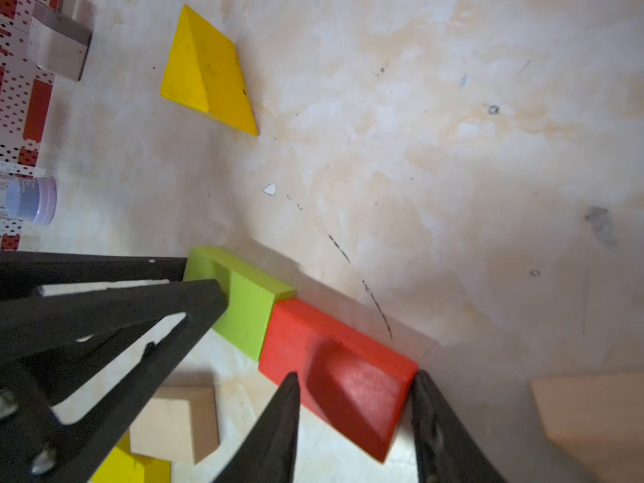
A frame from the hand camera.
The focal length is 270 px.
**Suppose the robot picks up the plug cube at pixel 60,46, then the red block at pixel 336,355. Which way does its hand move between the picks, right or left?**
right

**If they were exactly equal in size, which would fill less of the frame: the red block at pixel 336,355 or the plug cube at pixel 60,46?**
the plug cube

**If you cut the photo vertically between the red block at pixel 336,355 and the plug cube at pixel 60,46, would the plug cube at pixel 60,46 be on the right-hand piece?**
no

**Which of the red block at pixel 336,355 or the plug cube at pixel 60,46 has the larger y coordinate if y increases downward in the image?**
the red block

